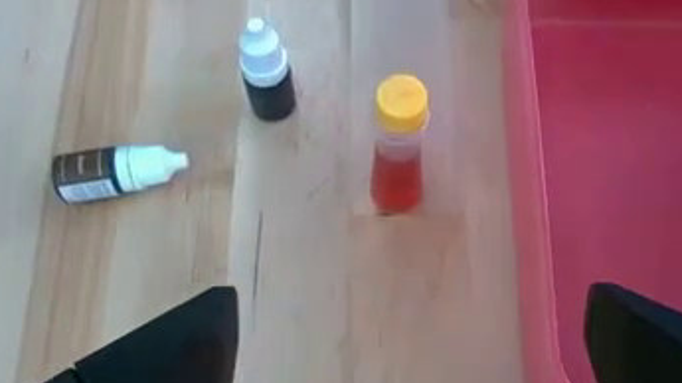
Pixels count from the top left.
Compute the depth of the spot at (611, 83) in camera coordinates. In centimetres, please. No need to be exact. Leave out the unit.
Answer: 26
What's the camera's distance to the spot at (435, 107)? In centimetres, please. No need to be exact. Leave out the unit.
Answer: 27
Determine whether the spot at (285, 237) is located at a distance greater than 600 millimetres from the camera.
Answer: No.
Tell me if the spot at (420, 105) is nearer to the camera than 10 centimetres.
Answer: No.
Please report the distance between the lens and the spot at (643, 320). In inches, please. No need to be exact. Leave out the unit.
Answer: 3
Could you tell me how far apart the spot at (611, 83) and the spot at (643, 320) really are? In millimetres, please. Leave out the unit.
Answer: 200
